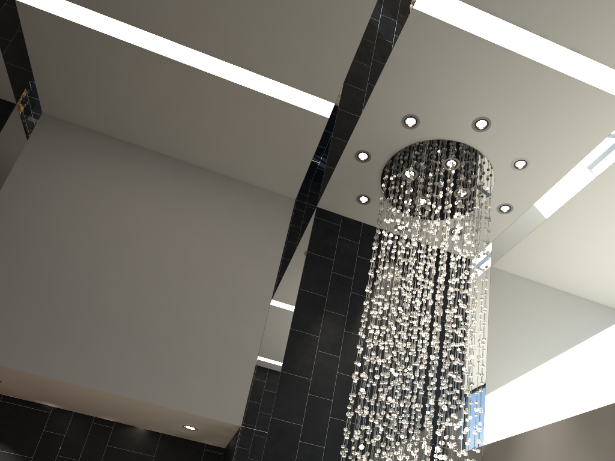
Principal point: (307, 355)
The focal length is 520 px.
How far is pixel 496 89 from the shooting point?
492 cm

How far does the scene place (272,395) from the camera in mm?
5798

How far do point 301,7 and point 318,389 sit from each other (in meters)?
3.74

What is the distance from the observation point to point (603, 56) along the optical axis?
176 inches

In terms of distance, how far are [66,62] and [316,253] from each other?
342 centimetres

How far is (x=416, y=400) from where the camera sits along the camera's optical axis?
6.28m

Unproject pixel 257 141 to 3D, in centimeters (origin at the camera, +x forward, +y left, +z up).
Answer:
(604, 58, 249)

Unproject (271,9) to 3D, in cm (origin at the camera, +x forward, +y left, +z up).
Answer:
(461, 32, 308)

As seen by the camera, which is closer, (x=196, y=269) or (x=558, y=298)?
(x=196, y=269)

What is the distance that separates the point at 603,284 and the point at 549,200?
1.99 metres

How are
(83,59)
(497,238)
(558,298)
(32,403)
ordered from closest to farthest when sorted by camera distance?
(83,59), (32,403), (497,238), (558,298)

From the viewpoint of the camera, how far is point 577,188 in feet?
19.1

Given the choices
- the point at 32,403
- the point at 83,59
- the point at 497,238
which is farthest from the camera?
the point at 497,238

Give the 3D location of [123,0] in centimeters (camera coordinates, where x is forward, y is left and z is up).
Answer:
(478, 170, 327)

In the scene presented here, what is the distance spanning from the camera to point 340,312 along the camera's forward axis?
641 cm

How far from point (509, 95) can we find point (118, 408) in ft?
17.0

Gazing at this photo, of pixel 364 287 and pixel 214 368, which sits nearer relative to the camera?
pixel 214 368

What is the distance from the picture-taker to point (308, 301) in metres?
6.35

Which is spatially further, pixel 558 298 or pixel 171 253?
pixel 558 298

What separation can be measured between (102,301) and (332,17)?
359 centimetres

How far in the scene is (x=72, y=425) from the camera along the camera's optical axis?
632 centimetres

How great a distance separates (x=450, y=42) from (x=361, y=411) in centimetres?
344

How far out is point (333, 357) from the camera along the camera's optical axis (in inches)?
243
